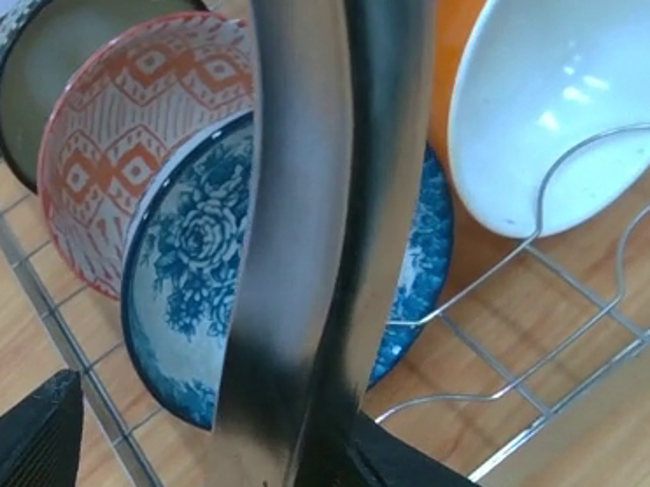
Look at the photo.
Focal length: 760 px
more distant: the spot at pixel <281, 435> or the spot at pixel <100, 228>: the spot at pixel <100, 228>
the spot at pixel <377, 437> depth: 10.8 cm
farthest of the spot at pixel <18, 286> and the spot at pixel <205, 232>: the spot at pixel <18, 286>
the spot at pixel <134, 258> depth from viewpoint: 23.6 cm
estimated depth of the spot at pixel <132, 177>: 24.9 cm
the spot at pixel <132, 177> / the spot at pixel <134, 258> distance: 3.0 cm
